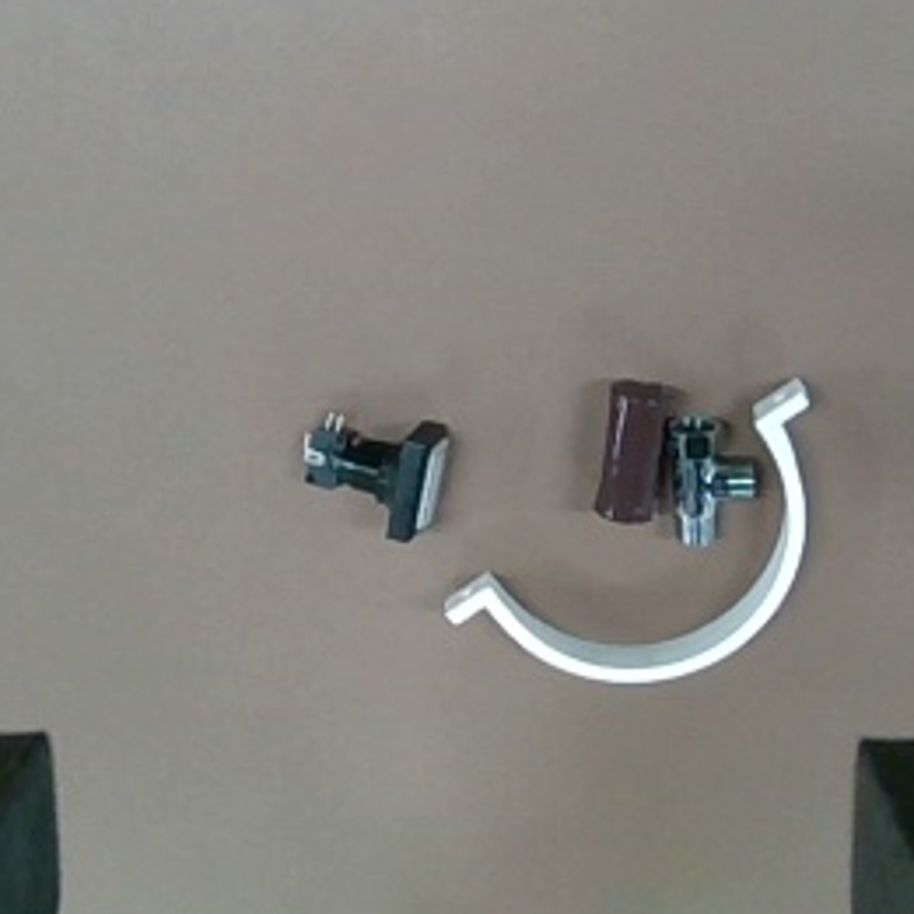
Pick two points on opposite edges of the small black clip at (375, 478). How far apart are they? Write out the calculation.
Real size ~ 6.4 cm
Opposite edges: (307, 473), (440, 483)
Apparent size = sqrt((440 - 307)**2 + (483 - 473)**2) = 133 px
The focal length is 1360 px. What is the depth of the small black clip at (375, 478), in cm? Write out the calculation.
Distance = focal length * real size / apparent size = 1360 * 6.4 / 133 = 65.4 cm
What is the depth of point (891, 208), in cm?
61.1
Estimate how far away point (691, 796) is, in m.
0.68
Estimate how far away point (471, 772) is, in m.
0.68
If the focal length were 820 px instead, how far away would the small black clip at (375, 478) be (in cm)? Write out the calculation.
Distance = focal length * real size / apparent size = 820 * 6.4 / 133 = 39.5 cm
